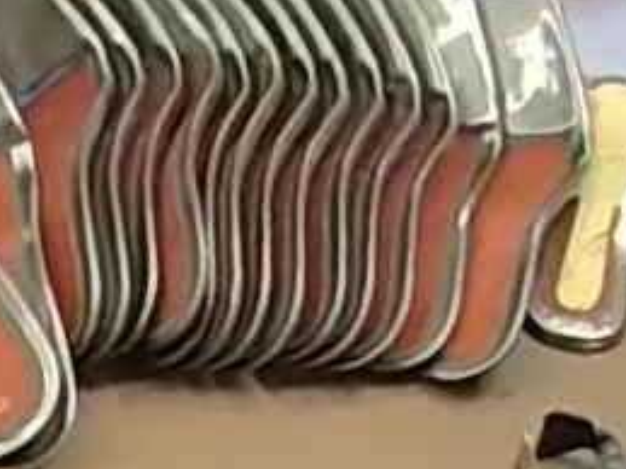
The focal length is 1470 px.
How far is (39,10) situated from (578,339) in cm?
27.6

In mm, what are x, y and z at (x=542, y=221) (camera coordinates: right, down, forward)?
(101, -6, 652)

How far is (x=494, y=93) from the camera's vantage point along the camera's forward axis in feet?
2.34

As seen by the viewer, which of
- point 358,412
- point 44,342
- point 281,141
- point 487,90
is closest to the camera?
point 44,342

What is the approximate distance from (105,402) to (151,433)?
30mm

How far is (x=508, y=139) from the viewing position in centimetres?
70.4

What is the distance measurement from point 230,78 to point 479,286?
145mm

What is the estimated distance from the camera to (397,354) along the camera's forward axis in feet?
1.90

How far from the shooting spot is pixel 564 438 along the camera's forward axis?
0.56m

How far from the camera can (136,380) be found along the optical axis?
1.880ft

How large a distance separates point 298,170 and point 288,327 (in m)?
0.08

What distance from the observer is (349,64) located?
2.214ft

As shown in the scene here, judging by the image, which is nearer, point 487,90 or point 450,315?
point 450,315

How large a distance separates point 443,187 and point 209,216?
121 mm

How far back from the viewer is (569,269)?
0.65 m

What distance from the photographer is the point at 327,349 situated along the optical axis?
1.841ft

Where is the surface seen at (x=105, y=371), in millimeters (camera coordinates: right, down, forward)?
(-81, 53, 572)

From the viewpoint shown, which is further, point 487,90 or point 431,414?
point 487,90

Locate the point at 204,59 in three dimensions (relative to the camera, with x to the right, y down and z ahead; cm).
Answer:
(-4.8, -7.7, 65.5)

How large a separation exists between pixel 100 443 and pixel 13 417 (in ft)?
0.15

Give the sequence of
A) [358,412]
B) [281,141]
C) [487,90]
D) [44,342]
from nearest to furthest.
[44,342] < [358,412] < [281,141] < [487,90]

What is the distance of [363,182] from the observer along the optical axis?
616 mm

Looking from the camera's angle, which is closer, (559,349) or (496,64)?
(559,349)
